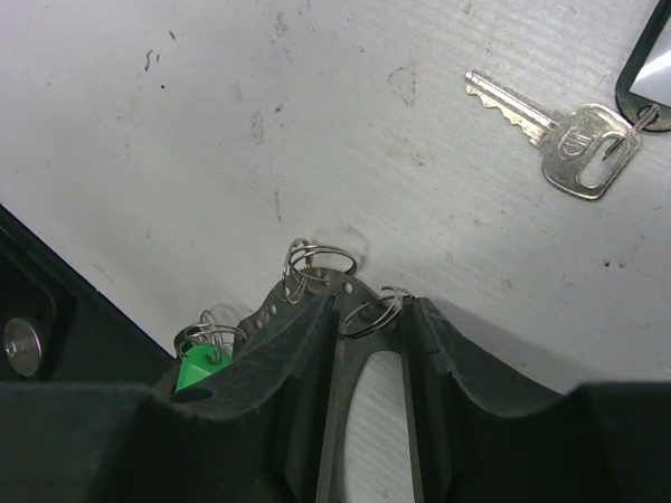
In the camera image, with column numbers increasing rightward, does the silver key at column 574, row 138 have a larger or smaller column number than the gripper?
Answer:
larger
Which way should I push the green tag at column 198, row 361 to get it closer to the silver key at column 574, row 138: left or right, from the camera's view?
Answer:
right
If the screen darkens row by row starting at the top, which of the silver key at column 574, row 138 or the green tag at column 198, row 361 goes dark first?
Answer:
the silver key
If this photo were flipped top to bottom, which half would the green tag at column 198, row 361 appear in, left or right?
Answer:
left
